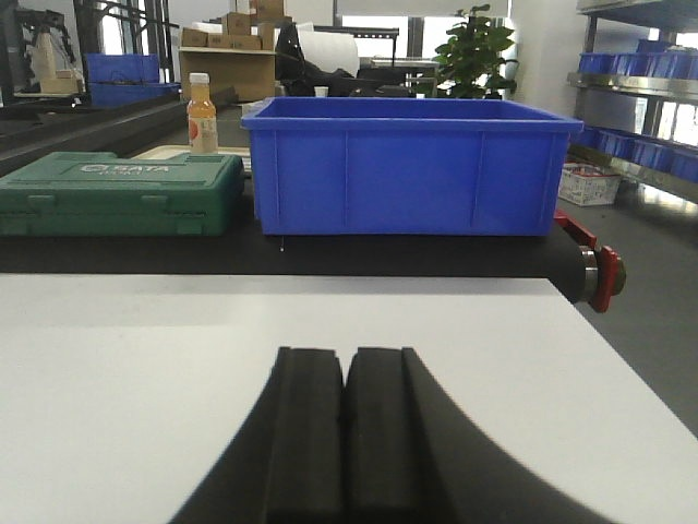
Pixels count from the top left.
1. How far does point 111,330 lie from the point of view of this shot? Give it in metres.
Depth: 0.611 m.
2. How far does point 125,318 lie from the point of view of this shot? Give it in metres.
Depth: 0.640 m.
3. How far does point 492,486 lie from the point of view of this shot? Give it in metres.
Depth: 0.073 m.
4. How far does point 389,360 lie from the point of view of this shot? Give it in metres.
Depth: 0.112 m.
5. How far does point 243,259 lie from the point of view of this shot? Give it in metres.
Depth: 0.771 m.
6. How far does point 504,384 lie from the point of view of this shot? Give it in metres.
Depth: 0.521 m.
